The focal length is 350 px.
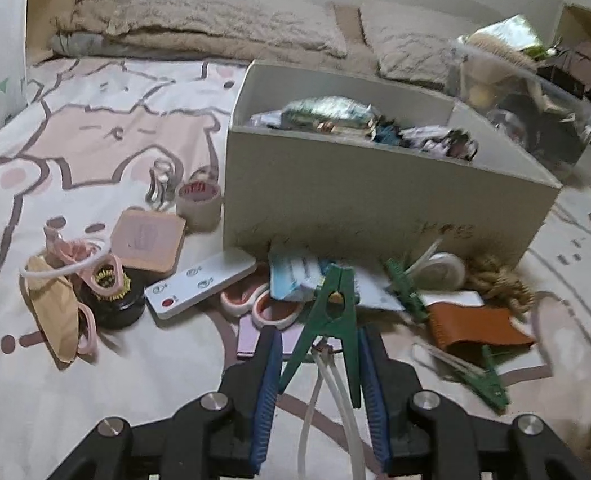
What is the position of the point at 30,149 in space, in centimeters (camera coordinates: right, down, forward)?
(-36.5, -12.5, 35.9)

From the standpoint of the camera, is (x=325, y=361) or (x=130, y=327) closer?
(x=325, y=361)

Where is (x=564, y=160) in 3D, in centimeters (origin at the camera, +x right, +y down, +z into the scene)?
(60.2, -18.6, 59.2)

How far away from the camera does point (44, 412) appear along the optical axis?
0.475 ft

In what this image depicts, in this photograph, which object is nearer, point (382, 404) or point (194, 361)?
point (382, 404)

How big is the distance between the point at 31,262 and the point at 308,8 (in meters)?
1.074

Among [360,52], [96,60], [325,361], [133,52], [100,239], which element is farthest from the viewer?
[360,52]

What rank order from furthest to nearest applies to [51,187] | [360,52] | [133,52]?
[360,52] > [133,52] > [51,187]

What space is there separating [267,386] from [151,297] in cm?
17.2

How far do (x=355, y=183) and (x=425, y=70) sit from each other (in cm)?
85.4

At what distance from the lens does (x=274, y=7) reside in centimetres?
87.4

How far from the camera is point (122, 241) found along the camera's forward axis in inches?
10.33

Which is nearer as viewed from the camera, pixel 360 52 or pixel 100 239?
pixel 100 239

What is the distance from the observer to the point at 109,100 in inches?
20.19

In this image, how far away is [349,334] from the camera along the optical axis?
4.49 inches

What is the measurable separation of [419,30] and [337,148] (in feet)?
3.258

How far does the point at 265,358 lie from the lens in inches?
3.86

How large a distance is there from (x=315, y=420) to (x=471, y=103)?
68.7cm

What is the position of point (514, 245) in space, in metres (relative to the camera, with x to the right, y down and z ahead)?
(0.221, 0.005, 0.300)

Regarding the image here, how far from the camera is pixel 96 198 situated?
1.041 feet

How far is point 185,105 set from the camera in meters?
0.545

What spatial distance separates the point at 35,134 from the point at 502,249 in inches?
24.39

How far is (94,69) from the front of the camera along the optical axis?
626 millimetres
